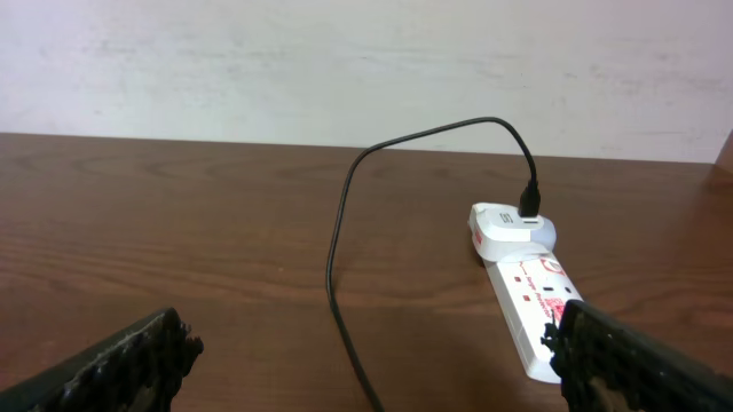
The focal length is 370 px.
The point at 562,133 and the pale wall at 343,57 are 14.8 in apart.
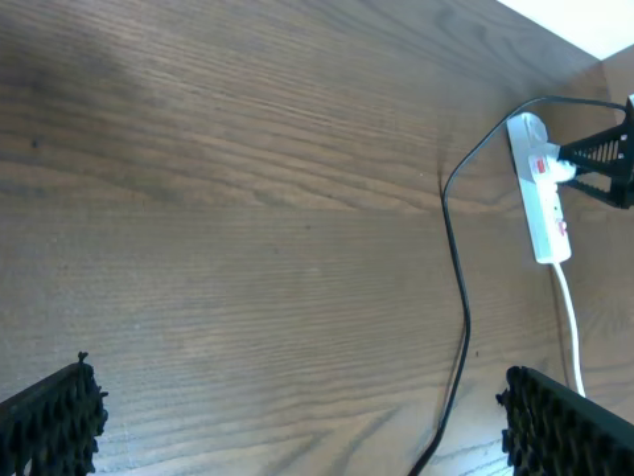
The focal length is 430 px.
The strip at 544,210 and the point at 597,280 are 8.3 in apart.
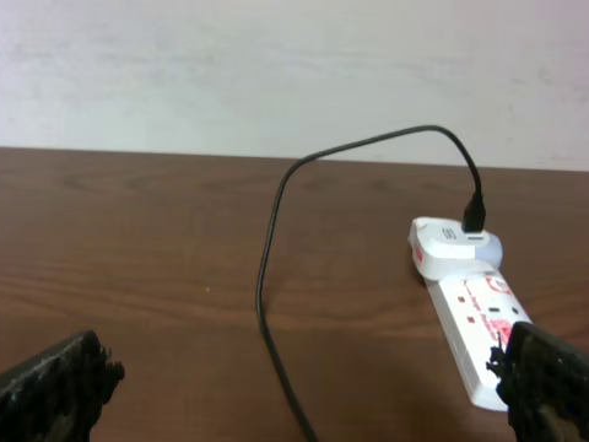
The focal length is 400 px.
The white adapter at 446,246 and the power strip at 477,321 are 2.5 in apart.
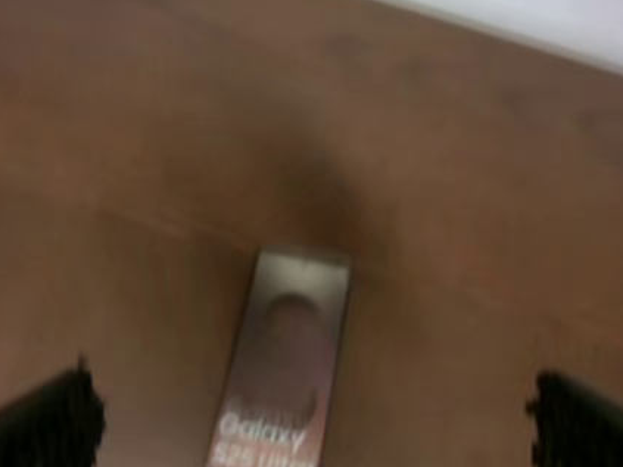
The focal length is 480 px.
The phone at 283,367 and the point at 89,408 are 10.5 in apart.
